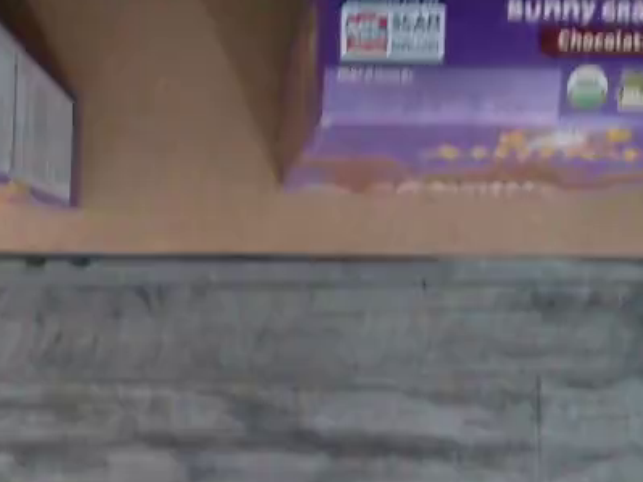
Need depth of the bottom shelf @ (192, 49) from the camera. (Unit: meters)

0.429 m from the camera.

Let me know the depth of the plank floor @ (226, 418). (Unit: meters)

The depth is 0.493 m.

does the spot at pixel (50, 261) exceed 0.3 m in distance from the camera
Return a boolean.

true

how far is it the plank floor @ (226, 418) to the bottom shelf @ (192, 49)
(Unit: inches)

My estimate is 7.4 in.

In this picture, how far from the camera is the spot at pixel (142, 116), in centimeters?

That's 42.6 cm.

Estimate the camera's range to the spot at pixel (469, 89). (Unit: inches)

It's roughly 9.2 in from the lens.

